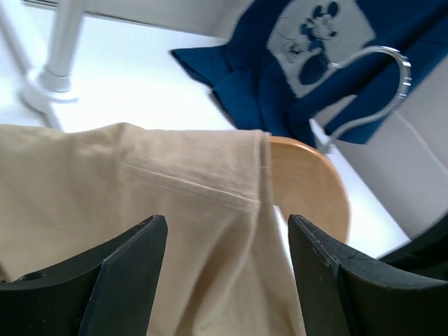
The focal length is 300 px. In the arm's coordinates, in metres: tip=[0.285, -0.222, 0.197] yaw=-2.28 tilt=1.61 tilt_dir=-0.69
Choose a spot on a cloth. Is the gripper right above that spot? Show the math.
Cloth: pixel (72, 190)
Spot straight below the gripper: (188, 258)
Error right in the picture: about -0.076 m
Error up in the picture: about 0.046 m
Picture right, in the arm's axes = (cos(yaw), sin(yaw)) = (cos(-2.28), sin(-2.28)) = (-0.651, -0.759)
Picture up, in the arm's axes = (-sin(yaw), cos(yaw)) = (0.759, -0.651)
Move = error right * picture right + error up * picture up = -0.076 * (-0.651, -0.759) + 0.046 * (0.759, -0.651) = (0.084, 0.028) m
Goal = tip + move = (0.285, -0.222) + (0.084, 0.028) = (0.369, -0.194) m
Length of the move = sqrt(0.084^2 + 0.028^2) = 0.089 m
Lined up (within 0.02 m)? 0.089 >= 0.02, so no
